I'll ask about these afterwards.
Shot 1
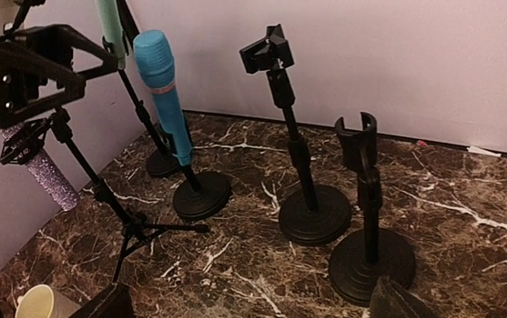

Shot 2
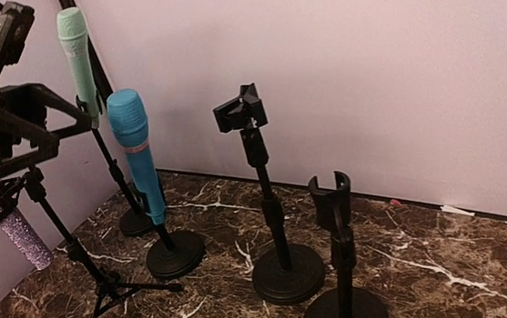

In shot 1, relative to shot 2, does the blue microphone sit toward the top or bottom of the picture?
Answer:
top
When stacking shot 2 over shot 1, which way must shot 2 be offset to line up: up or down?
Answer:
up
